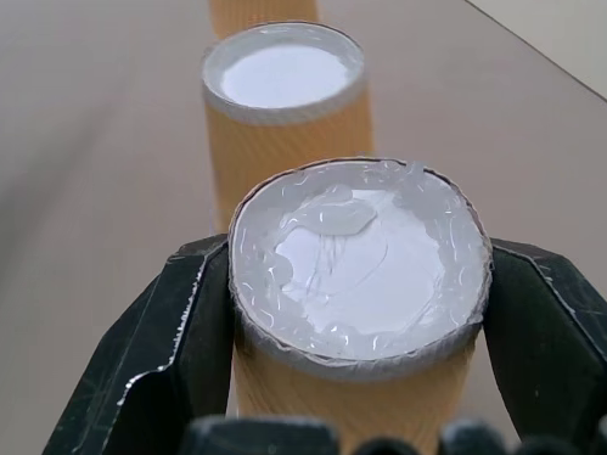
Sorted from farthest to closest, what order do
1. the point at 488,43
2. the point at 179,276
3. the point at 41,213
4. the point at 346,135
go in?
the point at 488,43, the point at 41,213, the point at 346,135, the point at 179,276

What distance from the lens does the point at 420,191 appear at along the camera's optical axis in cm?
10.2

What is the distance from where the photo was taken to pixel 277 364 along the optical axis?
0.082 meters

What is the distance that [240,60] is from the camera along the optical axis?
16.5 cm

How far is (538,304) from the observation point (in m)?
0.073

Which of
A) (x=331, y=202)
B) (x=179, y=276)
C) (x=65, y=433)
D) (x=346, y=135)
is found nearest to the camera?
(x=65, y=433)

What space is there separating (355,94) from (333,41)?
2.4 centimetres

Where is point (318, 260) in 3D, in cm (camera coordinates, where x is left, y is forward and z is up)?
(-0.3, 9.3, -0.6)

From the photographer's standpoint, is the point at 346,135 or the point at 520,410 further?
the point at 346,135

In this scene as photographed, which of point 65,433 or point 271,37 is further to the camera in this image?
point 271,37

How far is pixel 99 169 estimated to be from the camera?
0.253 m

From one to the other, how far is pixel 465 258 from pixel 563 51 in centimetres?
28.7

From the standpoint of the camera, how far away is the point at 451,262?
3.52 inches

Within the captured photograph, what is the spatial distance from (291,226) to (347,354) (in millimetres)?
31

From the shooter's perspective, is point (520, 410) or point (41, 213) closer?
point (520, 410)

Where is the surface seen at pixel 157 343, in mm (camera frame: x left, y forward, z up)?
(19, 63, -15)

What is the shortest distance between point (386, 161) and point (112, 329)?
68 millimetres

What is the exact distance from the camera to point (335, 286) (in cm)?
8.8

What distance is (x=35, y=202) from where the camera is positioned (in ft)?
0.783

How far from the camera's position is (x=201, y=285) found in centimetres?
7.7

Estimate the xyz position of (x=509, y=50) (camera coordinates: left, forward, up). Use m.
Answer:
(-0.137, 0.314, 0.118)

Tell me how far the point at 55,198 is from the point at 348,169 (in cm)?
18.7

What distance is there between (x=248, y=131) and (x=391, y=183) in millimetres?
63
